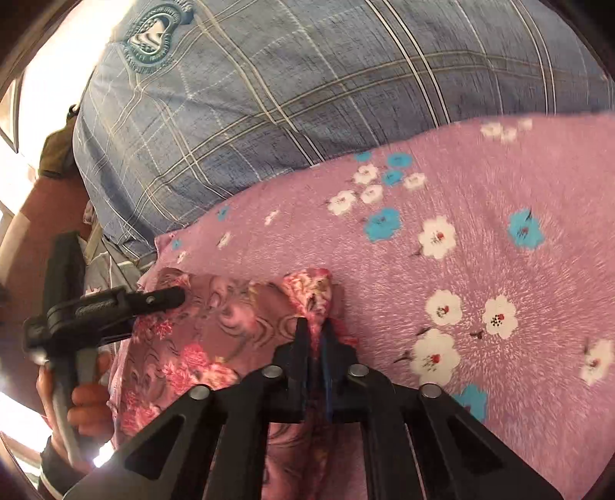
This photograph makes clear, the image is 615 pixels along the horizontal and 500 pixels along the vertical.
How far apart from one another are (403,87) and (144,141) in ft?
1.205

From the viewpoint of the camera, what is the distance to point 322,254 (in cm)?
17.3

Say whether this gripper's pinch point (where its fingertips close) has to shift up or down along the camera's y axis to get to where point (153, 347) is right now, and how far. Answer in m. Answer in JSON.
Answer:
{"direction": "down", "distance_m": 0.034}

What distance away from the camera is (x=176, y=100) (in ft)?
0.729

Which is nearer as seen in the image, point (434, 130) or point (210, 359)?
point (210, 359)

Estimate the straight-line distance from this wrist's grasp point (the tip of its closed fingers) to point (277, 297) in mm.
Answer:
28

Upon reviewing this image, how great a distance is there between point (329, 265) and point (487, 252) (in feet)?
0.336

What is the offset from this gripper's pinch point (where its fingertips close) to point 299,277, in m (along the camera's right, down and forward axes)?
(-0.008, -0.028, 0.010)

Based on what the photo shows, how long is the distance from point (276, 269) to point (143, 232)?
39.4 cm

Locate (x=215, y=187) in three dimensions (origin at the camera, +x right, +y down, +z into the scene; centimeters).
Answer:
(-14.0, -11.0, 31.7)

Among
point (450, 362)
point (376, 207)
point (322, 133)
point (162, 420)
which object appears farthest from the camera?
point (322, 133)

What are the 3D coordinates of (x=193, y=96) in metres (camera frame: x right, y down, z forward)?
(-0.147, -0.208, 0.219)

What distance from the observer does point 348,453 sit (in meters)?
0.088

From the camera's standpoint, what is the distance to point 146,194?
342 mm

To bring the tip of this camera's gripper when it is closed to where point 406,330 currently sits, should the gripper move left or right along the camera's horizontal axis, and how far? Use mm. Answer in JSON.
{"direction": "right", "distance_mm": 47}

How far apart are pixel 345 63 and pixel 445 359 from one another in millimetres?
264

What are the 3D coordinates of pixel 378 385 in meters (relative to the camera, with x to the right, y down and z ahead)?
(0.023, 0.042, 0.070)

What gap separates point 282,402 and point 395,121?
0.866 feet

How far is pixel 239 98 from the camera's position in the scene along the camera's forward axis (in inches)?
8.74

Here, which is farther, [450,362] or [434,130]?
[434,130]

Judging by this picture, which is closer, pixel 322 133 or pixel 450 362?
pixel 450 362

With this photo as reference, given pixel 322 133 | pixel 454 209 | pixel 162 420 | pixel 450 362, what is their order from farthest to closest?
1. pixel 322 133
2. pixel 454 209
3. pixel 450 362
4. pixel 162 420

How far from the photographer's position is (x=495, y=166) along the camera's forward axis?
0.381ft

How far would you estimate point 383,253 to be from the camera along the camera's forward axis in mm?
142

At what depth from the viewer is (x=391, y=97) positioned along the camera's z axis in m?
0.193

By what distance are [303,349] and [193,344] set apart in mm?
95

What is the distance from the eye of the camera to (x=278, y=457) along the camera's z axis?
9.0 cm
